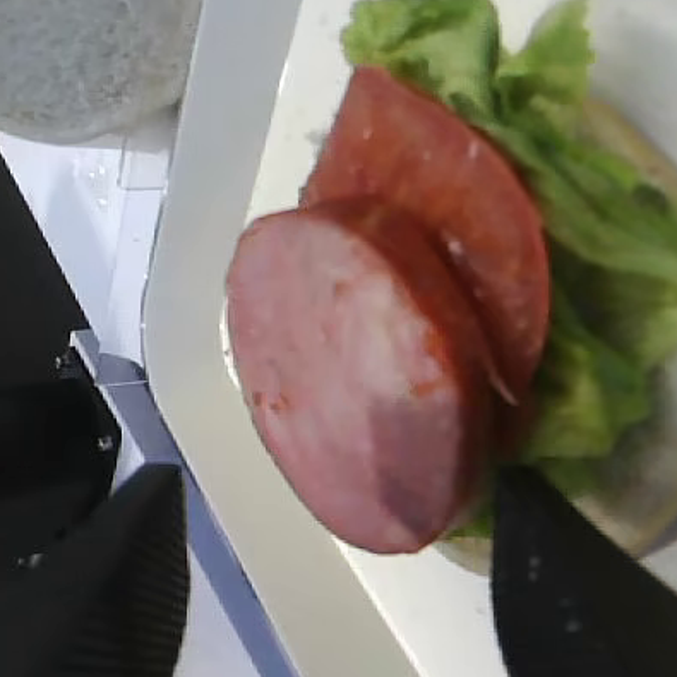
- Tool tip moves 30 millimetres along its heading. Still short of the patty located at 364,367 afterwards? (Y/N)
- N
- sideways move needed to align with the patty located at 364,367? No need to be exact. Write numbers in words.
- right by four millimetres
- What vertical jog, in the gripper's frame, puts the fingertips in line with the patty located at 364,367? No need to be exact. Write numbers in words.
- up by seventeen millimetres
